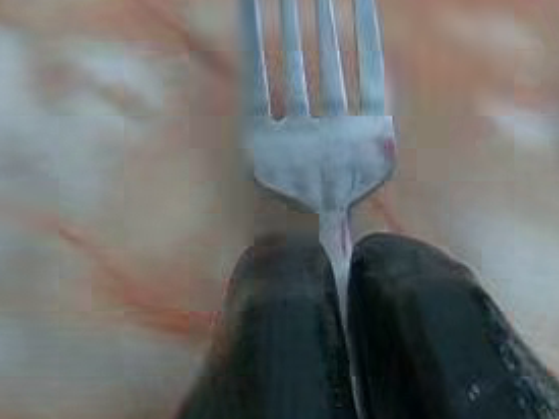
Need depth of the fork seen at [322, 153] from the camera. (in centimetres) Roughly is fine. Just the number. 14
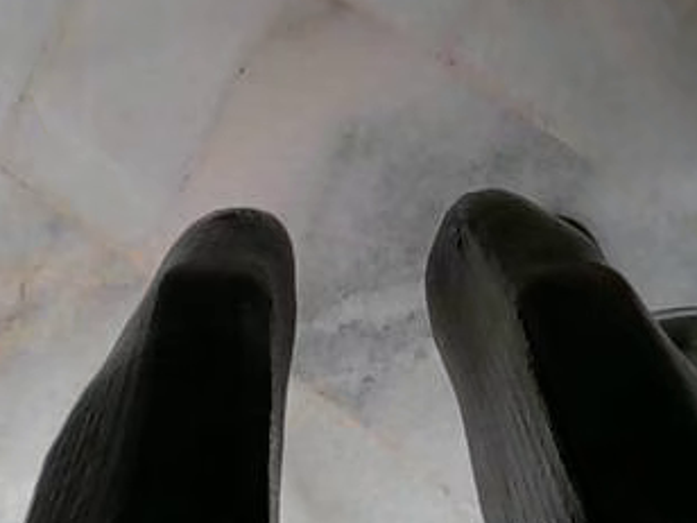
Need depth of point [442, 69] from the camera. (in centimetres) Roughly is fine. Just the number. 67
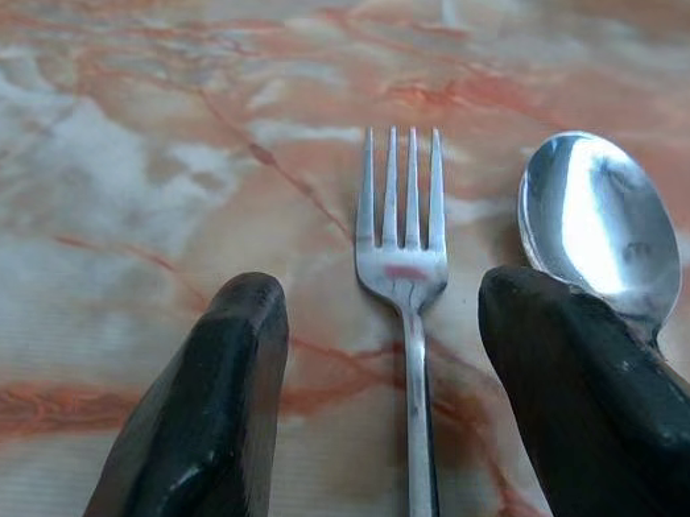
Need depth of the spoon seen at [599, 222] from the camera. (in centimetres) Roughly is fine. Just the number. 14
